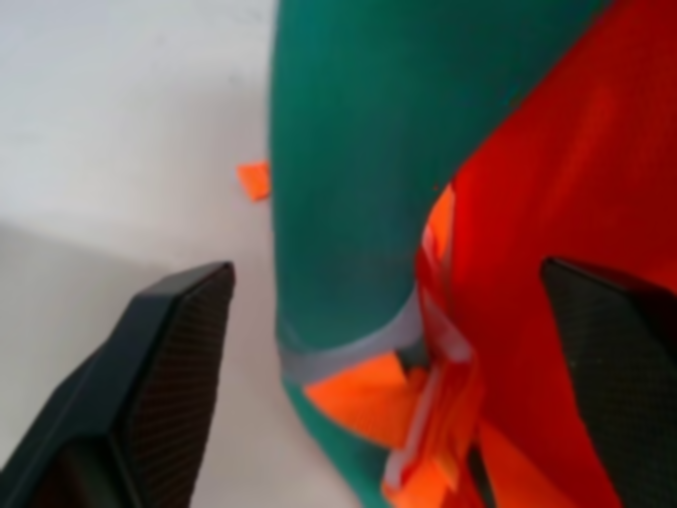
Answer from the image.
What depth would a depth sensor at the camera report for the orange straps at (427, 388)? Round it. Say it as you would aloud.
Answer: twelve centimetres
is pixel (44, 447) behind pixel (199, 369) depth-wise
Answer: no
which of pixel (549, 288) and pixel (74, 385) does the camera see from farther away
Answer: pixel (549, 288)
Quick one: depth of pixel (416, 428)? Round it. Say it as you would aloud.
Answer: eleven centimetres
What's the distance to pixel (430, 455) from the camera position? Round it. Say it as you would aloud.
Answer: eleven centimetres
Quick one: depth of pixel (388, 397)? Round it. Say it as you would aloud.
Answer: twelve centimetres
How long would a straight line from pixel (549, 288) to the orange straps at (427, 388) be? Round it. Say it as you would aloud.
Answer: four centimetres
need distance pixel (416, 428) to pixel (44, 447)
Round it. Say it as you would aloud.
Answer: eight centimetres
